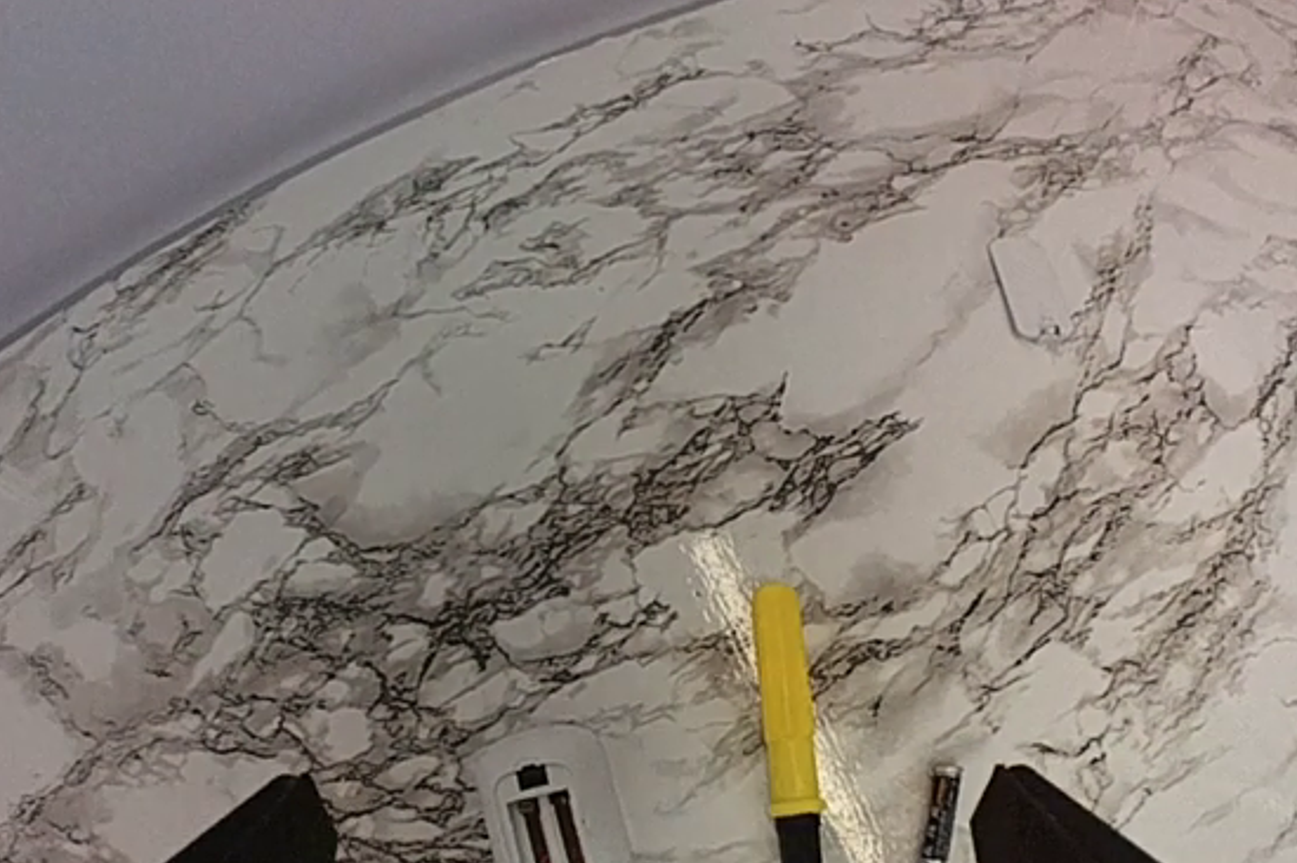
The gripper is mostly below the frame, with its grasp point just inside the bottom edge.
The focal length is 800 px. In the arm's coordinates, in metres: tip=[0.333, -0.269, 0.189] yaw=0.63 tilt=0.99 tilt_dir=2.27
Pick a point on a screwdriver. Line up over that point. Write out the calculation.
Screwdriver: pixel (779, 611)
Where the gripper would land: (720, 850)
Offset right in the picture ≈ 0.024 m
Offset up in the picture ≈ 0.079 m
Picture right, in the arm's axes = (cos(yaw), sin(yaw)) = (cos(0.63), sin(0.63)) = (0.808, 0.589)
Picture up, in the arm's axes = (-sin(yaw), cos(yaw)) = (-0.589, 0.808)
Move = offset right · picture right + offset up · picture up = 0.024 · (0.808, 0.589) + 0.079 · (-0.589, 0.808) = (-0.027, 0.078) m
Goal = tip + move = (0.333, -0.269) + (-0.027, 0.078) = (0.306, -0.191) m
Distance to move = √((-0.027)² + 0.078²) = 0.083 m
Lined up before moving (within 0.02 m)? 0.083 ≥ 0.02, so no
